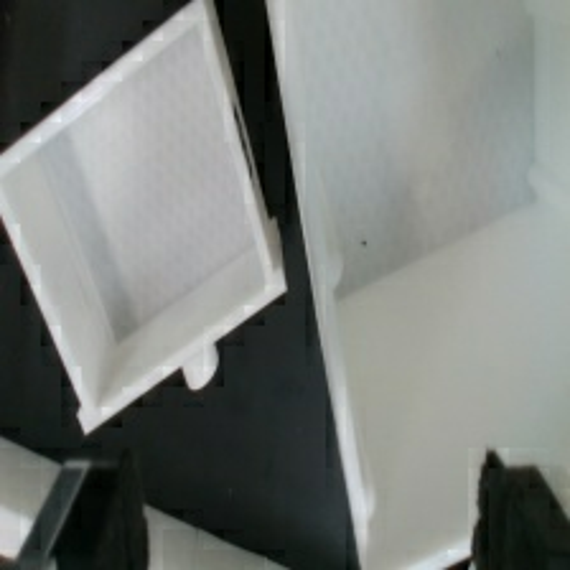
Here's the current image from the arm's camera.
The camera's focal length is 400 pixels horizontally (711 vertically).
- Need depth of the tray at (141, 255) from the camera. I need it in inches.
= 8.9
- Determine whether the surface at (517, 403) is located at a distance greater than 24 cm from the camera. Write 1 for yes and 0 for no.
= 0
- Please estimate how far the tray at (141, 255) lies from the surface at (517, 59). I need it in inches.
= 7.8
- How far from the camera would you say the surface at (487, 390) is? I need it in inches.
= 5.8
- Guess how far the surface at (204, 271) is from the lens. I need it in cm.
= 23.2
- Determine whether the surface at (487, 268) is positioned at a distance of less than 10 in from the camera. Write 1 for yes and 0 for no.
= 1
